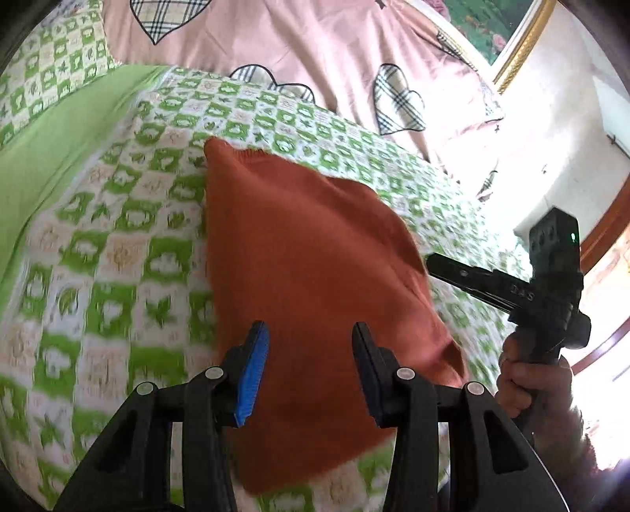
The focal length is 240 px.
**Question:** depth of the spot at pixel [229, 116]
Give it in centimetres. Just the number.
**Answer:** 32.4

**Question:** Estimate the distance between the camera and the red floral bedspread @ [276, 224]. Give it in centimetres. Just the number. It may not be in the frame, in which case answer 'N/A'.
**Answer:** N/A

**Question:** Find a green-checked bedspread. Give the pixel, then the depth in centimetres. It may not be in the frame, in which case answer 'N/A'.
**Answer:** [118, 244], 15.9 cm

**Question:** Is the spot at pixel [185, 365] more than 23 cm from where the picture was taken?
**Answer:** No

